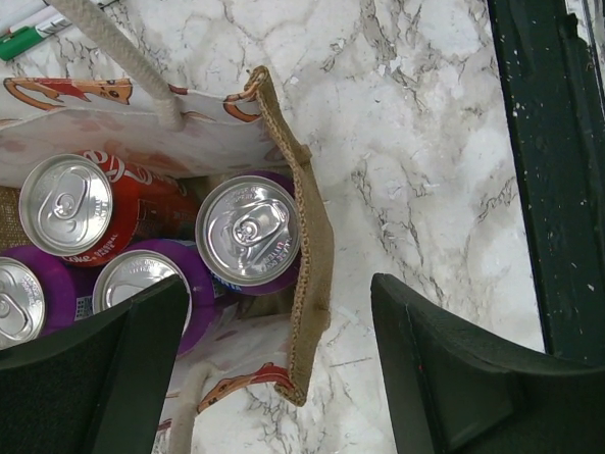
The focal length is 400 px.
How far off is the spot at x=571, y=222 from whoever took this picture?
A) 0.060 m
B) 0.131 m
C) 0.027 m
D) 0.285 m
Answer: D)
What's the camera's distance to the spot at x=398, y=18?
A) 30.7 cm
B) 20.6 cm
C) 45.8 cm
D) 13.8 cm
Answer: A)
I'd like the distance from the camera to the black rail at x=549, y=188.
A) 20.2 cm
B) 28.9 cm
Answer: B)
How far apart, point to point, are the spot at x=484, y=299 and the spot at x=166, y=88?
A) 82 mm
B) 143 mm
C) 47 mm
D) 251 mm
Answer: D)
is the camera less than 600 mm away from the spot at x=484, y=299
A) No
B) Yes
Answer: B)
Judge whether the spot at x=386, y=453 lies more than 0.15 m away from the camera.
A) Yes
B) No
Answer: A)
